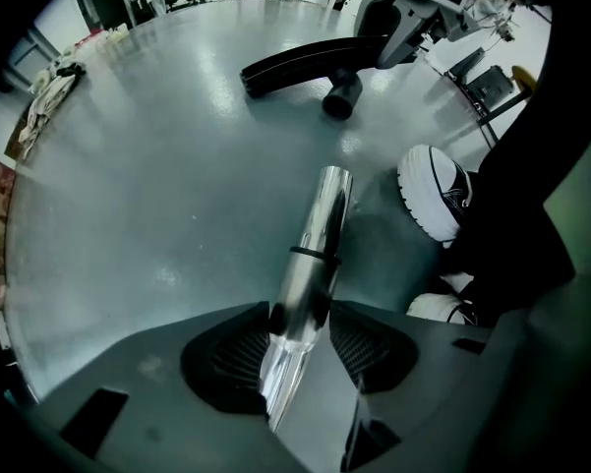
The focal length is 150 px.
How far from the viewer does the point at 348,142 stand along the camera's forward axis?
191 millimetres

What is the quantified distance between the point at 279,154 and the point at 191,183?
0.115 meters

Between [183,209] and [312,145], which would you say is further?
[312,145]

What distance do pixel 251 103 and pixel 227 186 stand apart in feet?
0.489

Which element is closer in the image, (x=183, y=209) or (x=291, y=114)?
(x=183, y=209)

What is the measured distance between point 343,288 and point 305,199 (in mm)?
113

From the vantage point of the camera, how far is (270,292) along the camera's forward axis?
0.502ft

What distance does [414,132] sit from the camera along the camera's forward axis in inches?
8.48

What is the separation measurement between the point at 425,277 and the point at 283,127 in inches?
12.02

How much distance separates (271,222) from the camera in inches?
6.42

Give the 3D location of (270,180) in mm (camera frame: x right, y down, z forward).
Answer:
(-29, -67, 169)

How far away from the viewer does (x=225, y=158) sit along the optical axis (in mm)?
164

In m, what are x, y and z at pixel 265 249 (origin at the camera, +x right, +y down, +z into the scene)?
(-0.032, 0.014, 0.158)

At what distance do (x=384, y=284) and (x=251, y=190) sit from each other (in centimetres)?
20.2

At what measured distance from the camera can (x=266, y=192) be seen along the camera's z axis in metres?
0.167

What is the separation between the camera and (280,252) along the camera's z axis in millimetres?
159

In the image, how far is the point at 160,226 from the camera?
0.464 ft

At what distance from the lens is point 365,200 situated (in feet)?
0.595

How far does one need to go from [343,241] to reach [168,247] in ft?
0.664

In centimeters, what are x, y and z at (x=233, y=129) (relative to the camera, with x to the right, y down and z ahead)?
(-8.6, -14.7, 17.1)

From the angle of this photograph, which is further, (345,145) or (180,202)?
(345,145)
